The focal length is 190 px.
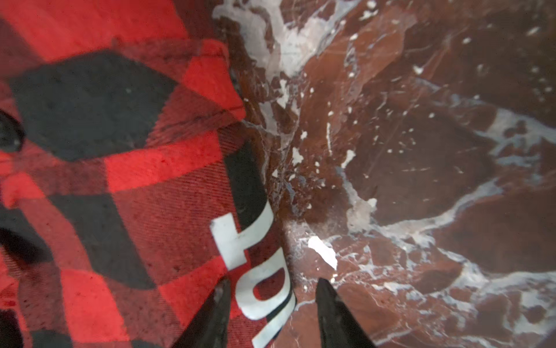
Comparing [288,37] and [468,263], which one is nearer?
[288,37]

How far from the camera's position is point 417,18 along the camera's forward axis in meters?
0.087

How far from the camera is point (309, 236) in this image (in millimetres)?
125

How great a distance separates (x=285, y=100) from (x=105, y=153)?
0.259 ft

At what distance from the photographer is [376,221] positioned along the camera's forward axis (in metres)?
0.117

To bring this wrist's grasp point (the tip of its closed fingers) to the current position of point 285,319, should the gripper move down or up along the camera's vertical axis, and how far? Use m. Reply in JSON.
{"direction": "down", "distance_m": 0.033}

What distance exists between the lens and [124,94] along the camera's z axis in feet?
0.199

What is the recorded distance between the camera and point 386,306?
5.28 inches

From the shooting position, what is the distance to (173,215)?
3.07 inches

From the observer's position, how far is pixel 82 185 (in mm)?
72

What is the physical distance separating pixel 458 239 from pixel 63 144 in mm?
190

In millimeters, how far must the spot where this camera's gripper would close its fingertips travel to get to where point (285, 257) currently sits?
39

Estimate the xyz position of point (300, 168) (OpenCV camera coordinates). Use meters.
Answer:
(0.017, -0.004, 0.113)

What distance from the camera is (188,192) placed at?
3.04 inches

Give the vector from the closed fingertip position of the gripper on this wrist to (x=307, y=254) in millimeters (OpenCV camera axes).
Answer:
(25, -2, 35)

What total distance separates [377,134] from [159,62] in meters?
0.101

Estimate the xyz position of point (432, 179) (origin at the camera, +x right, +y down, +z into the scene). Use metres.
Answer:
(0.089, 0.002, 0.107)

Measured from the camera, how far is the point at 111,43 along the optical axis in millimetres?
57

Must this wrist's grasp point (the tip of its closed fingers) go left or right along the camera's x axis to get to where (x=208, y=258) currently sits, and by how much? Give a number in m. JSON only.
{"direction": "left", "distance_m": 0.027}

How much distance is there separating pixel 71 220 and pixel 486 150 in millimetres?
196

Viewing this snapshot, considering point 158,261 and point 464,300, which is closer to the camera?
point 158,261

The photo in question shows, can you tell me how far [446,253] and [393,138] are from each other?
0.252 ft

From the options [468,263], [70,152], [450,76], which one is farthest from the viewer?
[468,263]

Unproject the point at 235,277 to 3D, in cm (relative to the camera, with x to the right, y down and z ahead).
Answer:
(-1.7, 4.7, 9.7)

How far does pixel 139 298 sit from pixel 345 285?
4.76 inches

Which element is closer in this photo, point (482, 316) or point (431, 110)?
point (431, 110)

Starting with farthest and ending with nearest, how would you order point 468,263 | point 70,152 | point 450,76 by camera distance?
point 468,263 → point 450,76 → point 70,152
